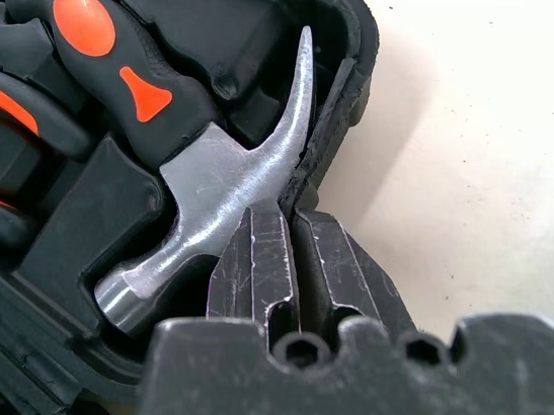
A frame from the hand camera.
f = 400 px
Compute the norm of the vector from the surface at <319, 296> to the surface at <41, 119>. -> 11.5 centimetres
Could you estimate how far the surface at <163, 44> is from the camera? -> 13.5 centimetres
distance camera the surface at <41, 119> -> 13.0 centimetres
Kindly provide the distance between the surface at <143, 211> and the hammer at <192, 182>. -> 1.8 centimetres
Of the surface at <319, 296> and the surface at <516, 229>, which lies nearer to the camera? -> the surface at <319, 296>
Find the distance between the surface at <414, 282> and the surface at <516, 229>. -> 3.4 centimetres
